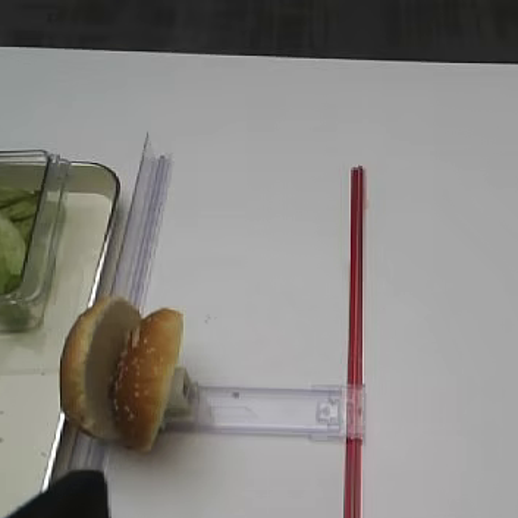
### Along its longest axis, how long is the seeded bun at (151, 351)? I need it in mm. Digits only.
82

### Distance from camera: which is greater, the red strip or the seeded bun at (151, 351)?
red strip

